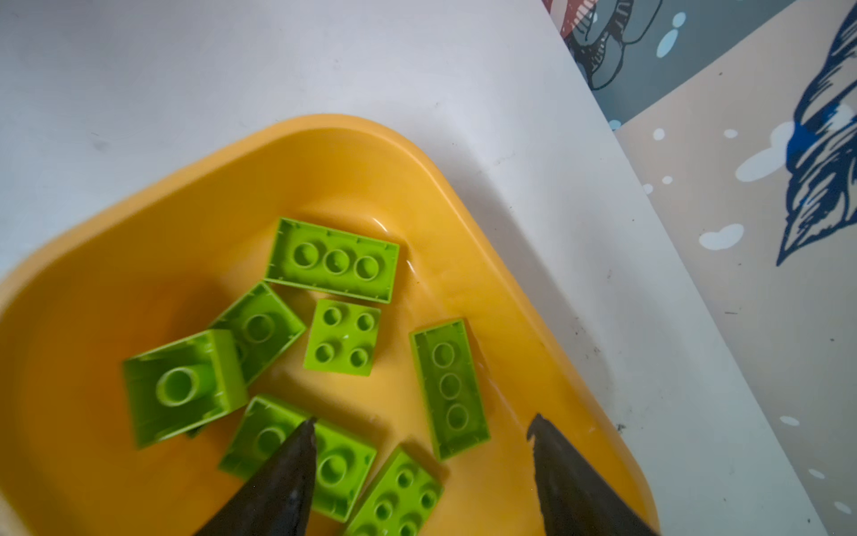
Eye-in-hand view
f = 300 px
Prompt: Give me the depth of the green lego at (326, 259). (in centimeters) Use a full sentence.
Response: The green lego at (326, 259) has a depth from the camera of 15.9 centimetres.

Prompt: Compared with the jaws, is the green lego at (326, 259) on the left or the right? Use a full sentence.
Response: The lateral correction needed for the green lego at (326, 259) is to the left.

Prompt: In the camera's picture, would you move the gripper up or down to point at the green lego at (326, 259)? Use a full sentence.
Response: For pointing at the green lego at (326, 259), the required shift in the wrist image is up.

